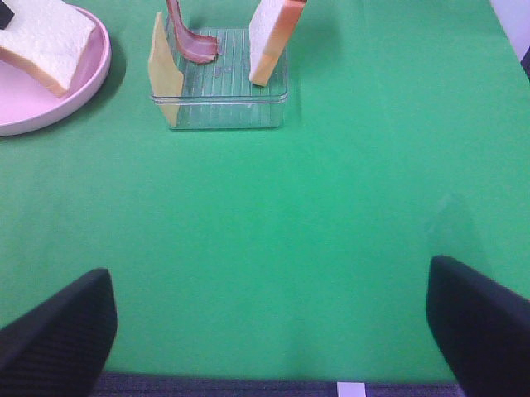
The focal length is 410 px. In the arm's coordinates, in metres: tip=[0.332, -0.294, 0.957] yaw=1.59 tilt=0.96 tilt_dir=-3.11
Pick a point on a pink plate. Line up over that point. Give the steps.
Pink plate: at (30, 107)
Going straight down, the gripper lands at: (262, 395)
Offset right in the picture ≈ -0.248 m
Offset up in the picture ≈ 0.276 m
Picture right, in the arm's axes = (cos(yaw), sin(yaw)) = (cos(1.59), sin(1.59)) = (-0.019, 1.000)
Picture up, in the arm's axes = (-sin(yaw), cos(yaw)) = (-1.000, -0.019)
Move = offset right × picture right + offset up × picture up = -0.248 × (-0.019, 1.000) + 0.276 × (-1.000, -0.019) = (-0.271, -0.253) m
New position = tip + move = (0.332, -0.294) + (-0.271, -0.253) = (0.061, -0.547) m
Distance to move = √((-0.271)² + (-0.253)²) = 0.371 m
Already lined up (within 0.02 m)? 0.371 ≥ 0.02, so no
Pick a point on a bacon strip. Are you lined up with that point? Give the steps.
Bacon strip: at (197, 49)
Going straight down, the gripper lands at: (262, 395)
Offset right in the picture ≈ -0.079 m
Offset up in the picture ≈ 0.374 m
Picture right, in the arm's axes = (cos(yaw), sin(yaw)) = (cos(1.59), sin(1.59)) = (-0.019, 1.000)
Picture up, in the arm's axes = (-sin(yaw), cos(yaw)) = (-1.000, -0.019)
Move = offset right × picture right + offset up × picture up = -0.079 × (-0.019, 1.000) + 0.374 × (-1.000, -0.019) = (-0.372, -0.086) m
New position = tip + move = (0.332, -0.294) + (-0.372, -0.086) = (-0.040, -0.380) m
Distance to move = √((-0.372)² + (-0.086)²) = 0.382 m
Lined up (within 0.02 m)? 0.382 ≥ 0.02, so no
